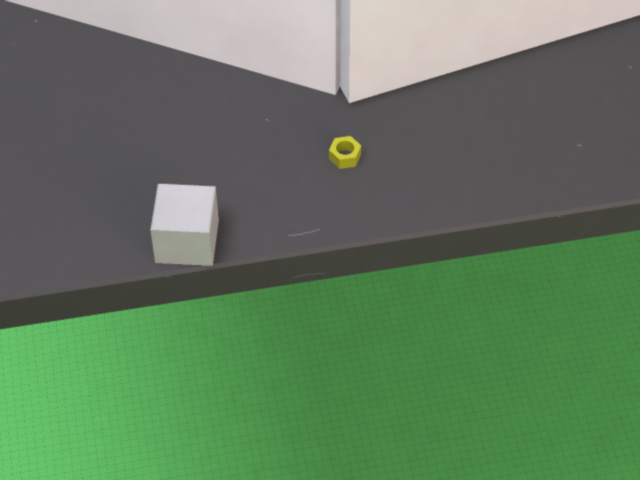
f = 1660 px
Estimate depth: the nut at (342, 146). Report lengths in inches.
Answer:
37.7 in
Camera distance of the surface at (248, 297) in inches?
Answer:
80.1 in
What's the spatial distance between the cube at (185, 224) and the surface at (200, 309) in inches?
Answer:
45.0 in
